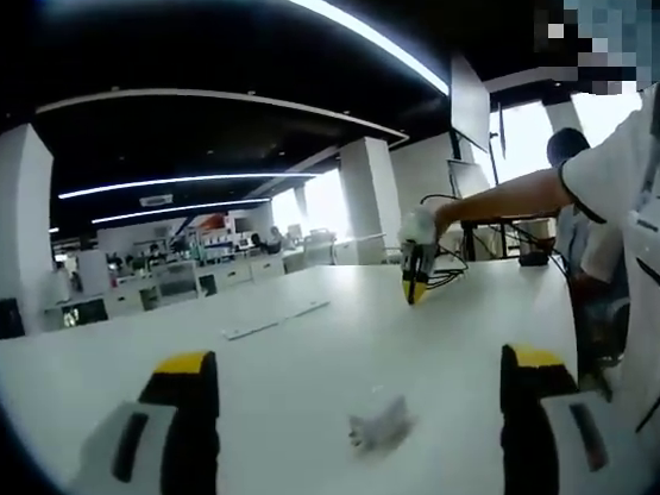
Tell me which of the adapter at <379, 424> and pixel <169, 227> is more distant from the lens. pixel <169, 227>
Pixel <482, 302> or pixel <401, 407>, farther from camera? pixel <482, 302>
Give me the direct distance from the adapter at <379, 424> to pixel <401, 407>. 0.03 m
Is it pixel <406, 61> or pixel <421, 163> that's farther from the camera? pixel <421, 163>
Of the two, pixel <345, 411> and pixel <265, 112>, which one is farther back? pixel <265, 112>
need distance pixel <482, 302> to pixel <169, 227> 7.05 m
